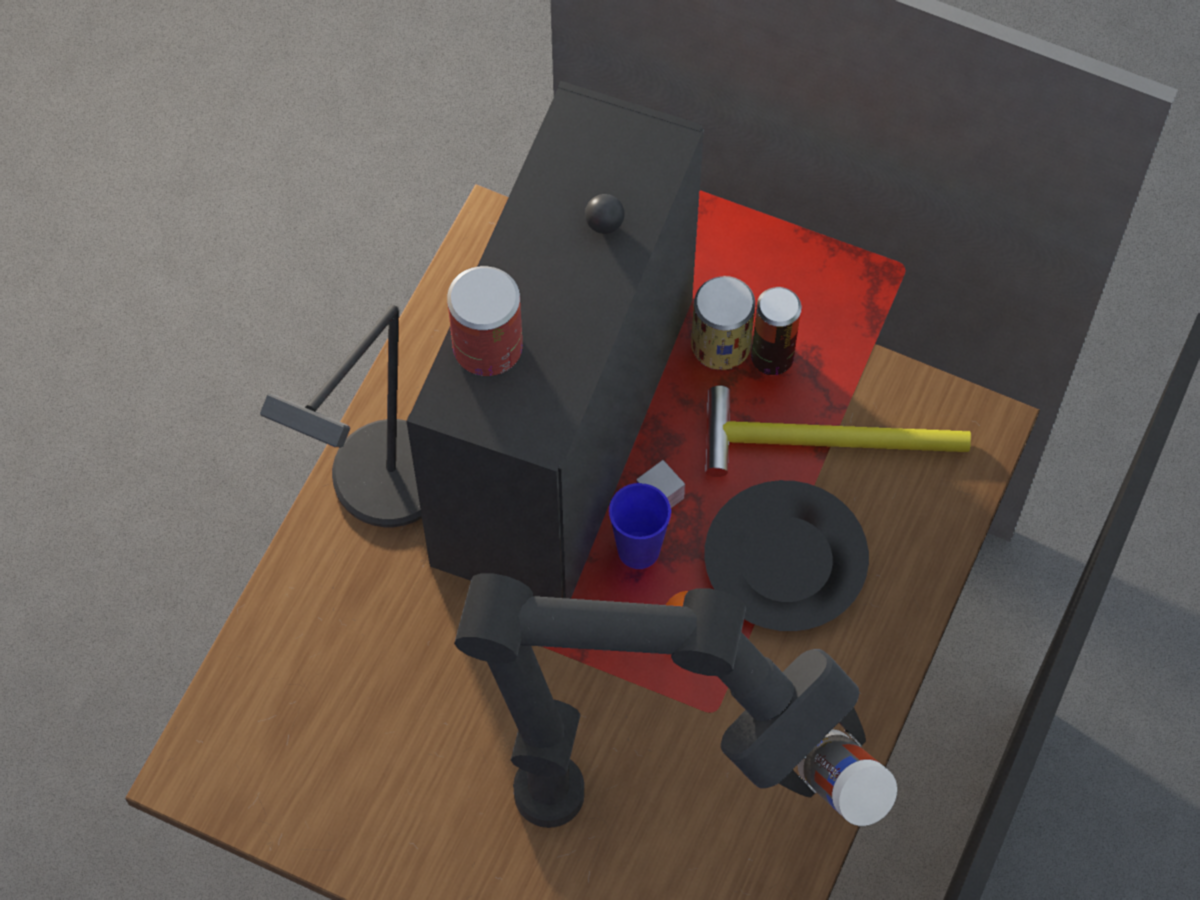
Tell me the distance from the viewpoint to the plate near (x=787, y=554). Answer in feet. 9.6 ft.
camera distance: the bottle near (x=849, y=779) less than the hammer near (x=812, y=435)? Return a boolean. True
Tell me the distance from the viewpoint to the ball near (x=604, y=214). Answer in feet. 8.6 ft.
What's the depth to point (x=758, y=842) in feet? 9.1 ft.
